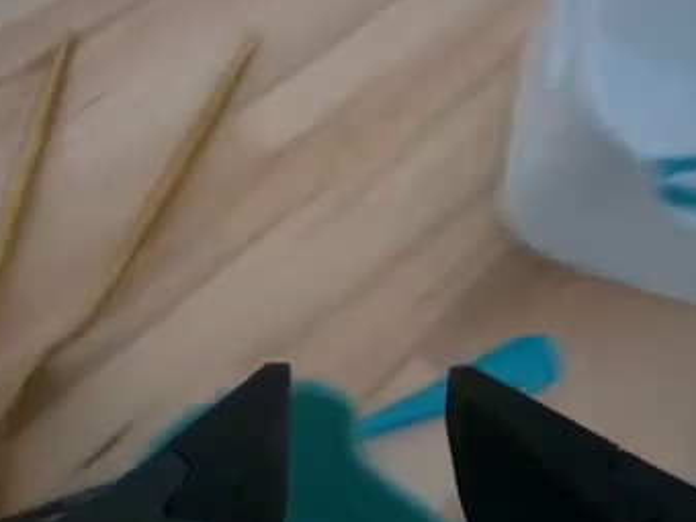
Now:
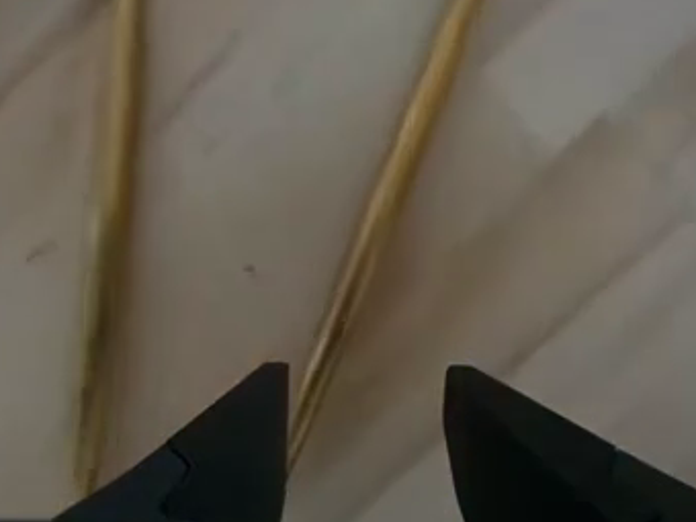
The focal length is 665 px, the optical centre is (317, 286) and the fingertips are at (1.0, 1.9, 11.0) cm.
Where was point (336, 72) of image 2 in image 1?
[161, 108]
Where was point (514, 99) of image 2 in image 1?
[252, 127]
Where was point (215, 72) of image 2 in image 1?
[99, 101]
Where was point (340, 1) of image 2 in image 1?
[167, 80]
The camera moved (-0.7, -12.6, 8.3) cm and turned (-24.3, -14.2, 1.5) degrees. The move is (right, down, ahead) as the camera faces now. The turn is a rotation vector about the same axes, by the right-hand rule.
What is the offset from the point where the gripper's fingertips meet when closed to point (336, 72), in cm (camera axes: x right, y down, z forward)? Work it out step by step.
Same point in image 1: (161, 108)
Lens distortion: small
With the camera's turn undone = (161, 108) rotated by (24.3, 14.2, -1.5) degrees = (305, -243)
Disparity in y = -243 - 72 = -315 px
Pixels from centre = -243 - 286 = -529 px
Depth = (focal length * move down - pixels from centre * move ahead) / disparity = (665 * (-12.6) - (-529) * 8.3) / (-315) = (-8379 - (-4390.7)) / (-315) = -3988.3 / (-315) = 12.7 cm
Right of the camera = (x - centre x) * depth / focal length = (336 - 317) * 12.7 / 665 = 0.4 cm
Down from the camera = (y - centre y) * depth / focal length = (72 - 286) * 12.7 / 665 = -4.1 cm
From the fingertips = (right, down, depth) - fingertips = (0.4, -4.1, 12.7) - (1.0, 1.9, 11.0) = (-0.6, -6.0, 1.7) cm
Between the fingers? no
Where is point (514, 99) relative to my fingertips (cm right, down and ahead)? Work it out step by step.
Same point in image 1: (252, 127)
Lens distortion: small
With the camera's turn undone = (252, 127) rotated by (24.3, 14.2, -1.5) degrees = (415, -233)
Disparity in y = -233 - 99 = -332 px
Pixels from centre = -233 - 286 = -519 px
Depth = (focal length * move down - pixels from centre * move ahead) / disparity = (665 * (-12.6) - (-519) * 8.3) / (-332) = (-8379 - (-4307.7)) / (-332) = -4071.3 / (-332) = 12.3 cm
Right of the camera = (x - centre x) * depth / focal length = (514 - 317) * 12.3 / 665 = 3.6 cm
Down from the camera = (y - centre y) * depth / focal length = (99 - 286) * 12.3 / 665 = -3.5 cm
From the fingertips = (right, down, depth) - fingertips = (3.6, -3.5, 12.3) - (1.0, 1.9, 11.0) = (2.6, -5.4, 1.3) cm
Between the fingers? no
